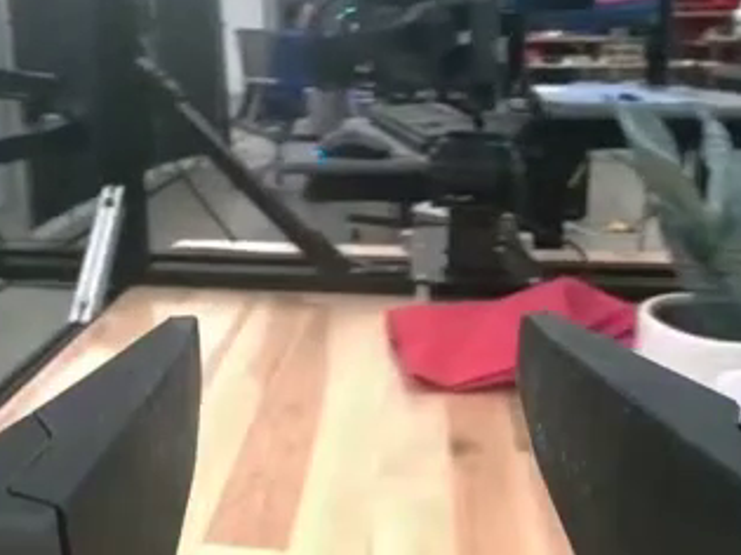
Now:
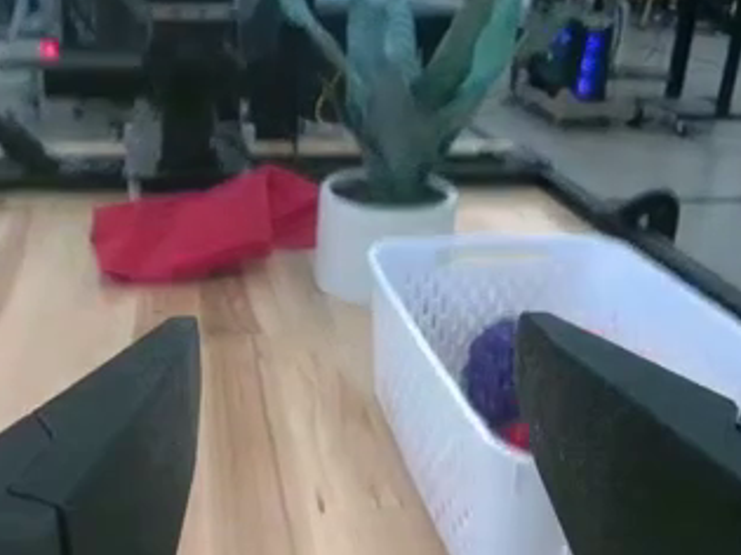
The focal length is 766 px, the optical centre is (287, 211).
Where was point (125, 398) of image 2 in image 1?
on the gripper
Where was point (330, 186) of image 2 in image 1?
[650, 308]
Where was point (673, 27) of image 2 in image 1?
out of view
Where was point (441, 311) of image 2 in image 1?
out of view
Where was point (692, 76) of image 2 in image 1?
out of view
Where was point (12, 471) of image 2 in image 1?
on the gripper
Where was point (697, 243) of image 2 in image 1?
out of view
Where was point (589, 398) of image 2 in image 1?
on the gripper
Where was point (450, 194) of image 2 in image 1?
out of view
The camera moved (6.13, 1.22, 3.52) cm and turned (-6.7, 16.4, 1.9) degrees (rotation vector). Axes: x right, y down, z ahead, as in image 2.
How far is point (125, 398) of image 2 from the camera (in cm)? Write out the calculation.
Same point in image 1: it moves with the camera, so can't triangulate
Depth ≈ 7.7 cm
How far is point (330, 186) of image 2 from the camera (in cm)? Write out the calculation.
Same point in image 1: (650, 308)
Lens distortion: small
Without the rotation = (650, 308) rotated by (6.7, -16.4, -1.9) degrees = (407, 205)
Disparity in x = 407 - 330 = 77 px
Pixels from centre = 407 - 287 = 120 px
Depth = (focal length × move right - pixels from centre × move ahead) / disparity = (766 × 6.13 - 120 × 3.52) / 77 = (4695.58 - 422.4) / 77 = 4273.18 / 77 = 55.5 cm
